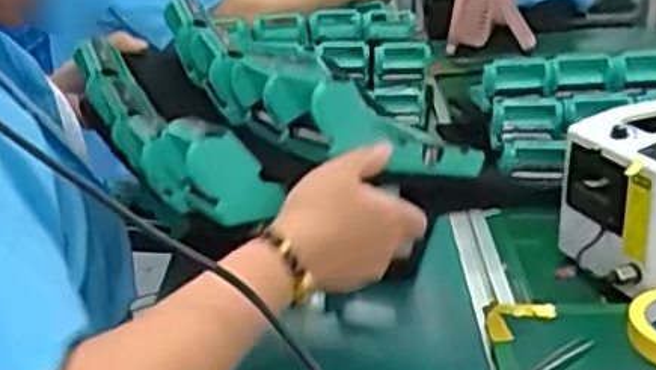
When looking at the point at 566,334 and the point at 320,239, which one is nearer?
the point at 320,239

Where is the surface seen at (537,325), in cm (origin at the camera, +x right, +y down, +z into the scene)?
(18.2, 12.2, 78.2)

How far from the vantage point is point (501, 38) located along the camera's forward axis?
63.41 inches

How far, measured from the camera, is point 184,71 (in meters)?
0.833

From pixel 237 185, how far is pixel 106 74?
0.226 metres

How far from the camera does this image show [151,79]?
0.863 meters

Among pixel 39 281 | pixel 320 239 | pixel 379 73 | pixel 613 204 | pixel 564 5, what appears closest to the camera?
pixel 39 281

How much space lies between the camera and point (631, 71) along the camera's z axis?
3.713 ft

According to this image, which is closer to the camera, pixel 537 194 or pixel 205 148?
pixel 205 148

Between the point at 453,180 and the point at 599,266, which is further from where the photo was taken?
the point at 599,266

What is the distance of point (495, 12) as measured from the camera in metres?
1.591

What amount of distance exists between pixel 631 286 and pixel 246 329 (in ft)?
1.484

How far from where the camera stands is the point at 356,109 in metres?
0.646

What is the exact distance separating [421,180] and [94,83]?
0.305 m

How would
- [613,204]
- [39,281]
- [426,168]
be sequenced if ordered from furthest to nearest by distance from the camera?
[613,204], [426,168], [39,281]

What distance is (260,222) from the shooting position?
0.610m

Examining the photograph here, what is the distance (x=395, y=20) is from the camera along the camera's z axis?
1496 mm

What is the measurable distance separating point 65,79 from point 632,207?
0.572m

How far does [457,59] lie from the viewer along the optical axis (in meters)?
1.619

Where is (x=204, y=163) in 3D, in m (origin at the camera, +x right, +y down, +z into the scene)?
(-0.085, -0.015, 0.603)

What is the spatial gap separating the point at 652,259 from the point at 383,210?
0.334 m

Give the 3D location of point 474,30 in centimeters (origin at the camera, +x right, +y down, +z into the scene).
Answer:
(26.6, -28.1, 161.9)

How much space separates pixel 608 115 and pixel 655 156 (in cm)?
9.1
